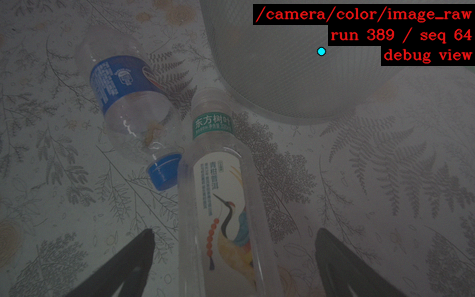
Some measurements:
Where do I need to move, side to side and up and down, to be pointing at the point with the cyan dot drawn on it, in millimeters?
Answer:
right by 59 millimetres, up by 89 millimetres
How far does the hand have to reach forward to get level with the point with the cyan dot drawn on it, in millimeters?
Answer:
~62 millimetres
